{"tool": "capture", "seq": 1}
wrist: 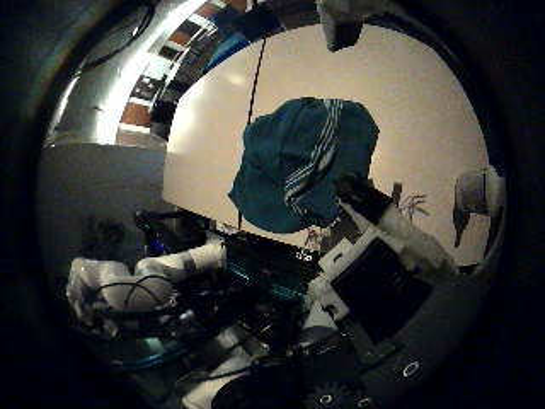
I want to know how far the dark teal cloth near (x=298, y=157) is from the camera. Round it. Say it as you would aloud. nineteen centimetres
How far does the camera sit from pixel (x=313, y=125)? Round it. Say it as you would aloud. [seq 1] nineteen centimetres
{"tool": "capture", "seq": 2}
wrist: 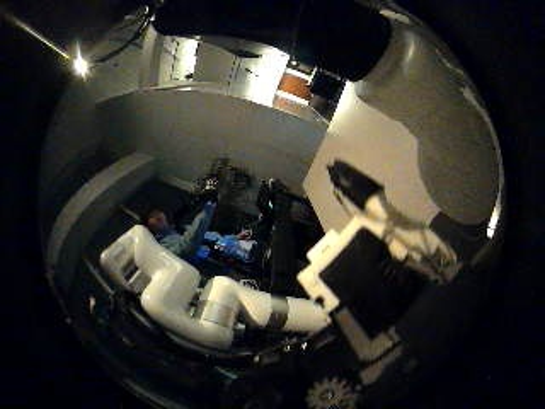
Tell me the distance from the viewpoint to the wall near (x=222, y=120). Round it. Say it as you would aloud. one hundred sixty centimetres
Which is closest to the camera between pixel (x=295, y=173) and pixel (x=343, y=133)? pixel (x=343, y=133)
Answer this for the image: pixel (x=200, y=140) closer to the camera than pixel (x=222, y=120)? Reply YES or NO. NO
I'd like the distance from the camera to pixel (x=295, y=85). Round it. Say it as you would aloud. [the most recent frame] four hundred five centimetres
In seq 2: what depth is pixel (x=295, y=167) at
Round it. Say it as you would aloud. one hundred ninety-six centimetres
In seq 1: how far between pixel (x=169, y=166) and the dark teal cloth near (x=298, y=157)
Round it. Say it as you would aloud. ninety-one centimetres
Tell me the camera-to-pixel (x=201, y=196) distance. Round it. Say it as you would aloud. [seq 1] forty-seven centimetres
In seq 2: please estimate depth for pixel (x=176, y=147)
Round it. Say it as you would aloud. one hundred ninety-seven centimetres
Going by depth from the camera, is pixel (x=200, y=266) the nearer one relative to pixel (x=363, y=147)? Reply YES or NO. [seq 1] NO
